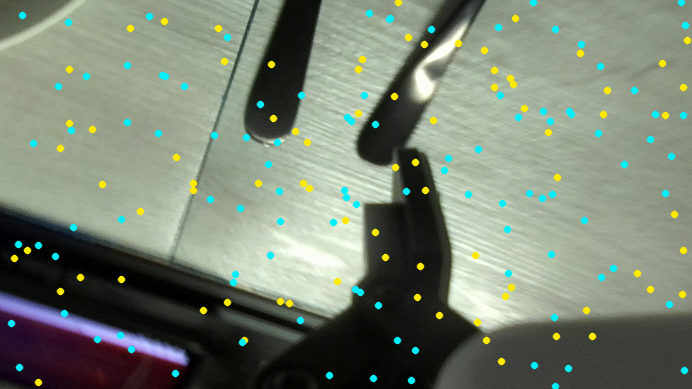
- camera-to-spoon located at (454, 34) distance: 25.3 centimetres
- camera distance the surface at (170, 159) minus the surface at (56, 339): -5.0 centimetres
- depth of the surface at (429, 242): 11.5 centimetres
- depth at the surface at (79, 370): 37.4 centimetres
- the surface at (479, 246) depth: 30.0 centimetres
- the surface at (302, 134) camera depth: 27.5 centimetres
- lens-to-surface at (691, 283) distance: 30.9 centimetres
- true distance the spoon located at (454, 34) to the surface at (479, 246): 10.3 centimetres
